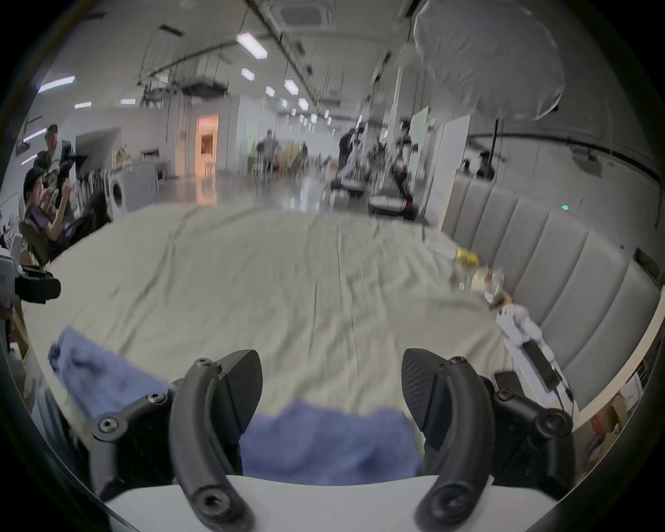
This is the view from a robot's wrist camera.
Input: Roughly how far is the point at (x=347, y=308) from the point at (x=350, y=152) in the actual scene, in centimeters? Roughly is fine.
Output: 398 centimeters
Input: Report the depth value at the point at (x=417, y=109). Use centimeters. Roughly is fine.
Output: 418 centimeters
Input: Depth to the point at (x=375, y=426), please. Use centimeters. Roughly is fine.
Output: 21 centimeters
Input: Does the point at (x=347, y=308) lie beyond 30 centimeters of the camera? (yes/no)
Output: yes
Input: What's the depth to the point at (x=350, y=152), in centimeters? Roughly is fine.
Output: 358 centimeters
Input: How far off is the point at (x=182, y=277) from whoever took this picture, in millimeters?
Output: 399 millimeters
